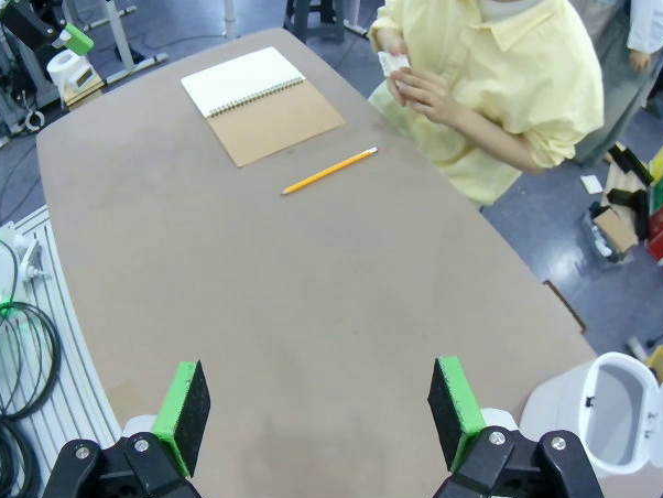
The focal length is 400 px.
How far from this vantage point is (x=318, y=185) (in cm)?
60.2

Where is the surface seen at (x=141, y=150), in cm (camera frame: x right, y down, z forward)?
(-32.5, -17.1, 62.1)

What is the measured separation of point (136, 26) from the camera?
2.469m

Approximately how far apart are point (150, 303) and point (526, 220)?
5.689ft

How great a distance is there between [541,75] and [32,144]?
2512 millimetres

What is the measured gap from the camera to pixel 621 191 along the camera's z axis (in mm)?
1821

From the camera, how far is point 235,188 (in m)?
0.589

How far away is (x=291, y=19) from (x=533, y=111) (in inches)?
85.50

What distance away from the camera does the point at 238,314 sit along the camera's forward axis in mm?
493

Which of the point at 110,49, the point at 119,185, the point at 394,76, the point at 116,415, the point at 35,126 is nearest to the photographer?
the point at 116,415

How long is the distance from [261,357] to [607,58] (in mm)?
1887

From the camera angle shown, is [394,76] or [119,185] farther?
[394,76]

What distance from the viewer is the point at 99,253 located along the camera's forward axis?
52.0 cm

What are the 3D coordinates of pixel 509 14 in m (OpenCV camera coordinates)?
(0.282, -0.372, 0.515)

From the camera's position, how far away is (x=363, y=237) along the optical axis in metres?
0.562

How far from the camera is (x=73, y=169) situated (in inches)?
23.43

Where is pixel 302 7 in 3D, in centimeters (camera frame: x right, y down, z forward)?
(-16.2, -138.7, 200.7)

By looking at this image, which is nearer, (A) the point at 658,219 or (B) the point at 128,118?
(B) the point at 128,118

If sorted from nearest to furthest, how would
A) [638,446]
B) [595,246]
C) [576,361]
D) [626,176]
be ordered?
[638,446]
[576,361]
[595,246]
[626,176]

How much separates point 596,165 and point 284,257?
227.3cm

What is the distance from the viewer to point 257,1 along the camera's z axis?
2.536m

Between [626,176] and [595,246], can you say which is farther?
[626,176]

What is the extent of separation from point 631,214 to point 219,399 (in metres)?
2.313
